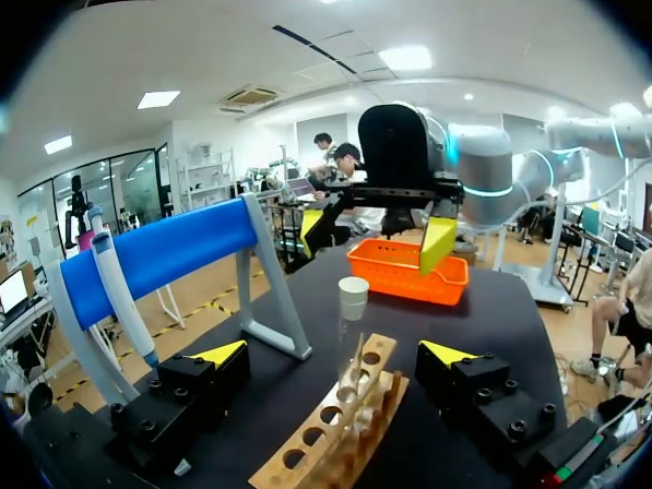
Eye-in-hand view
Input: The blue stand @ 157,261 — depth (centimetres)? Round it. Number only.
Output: 20
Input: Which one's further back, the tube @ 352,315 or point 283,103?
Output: point 283,103
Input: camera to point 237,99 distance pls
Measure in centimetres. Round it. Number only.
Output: 336
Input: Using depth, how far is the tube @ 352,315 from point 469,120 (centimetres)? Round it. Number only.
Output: 549
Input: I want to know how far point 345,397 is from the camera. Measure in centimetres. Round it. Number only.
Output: 19
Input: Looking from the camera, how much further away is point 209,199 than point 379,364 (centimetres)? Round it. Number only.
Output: 404
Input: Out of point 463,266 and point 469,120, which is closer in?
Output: point 463,266
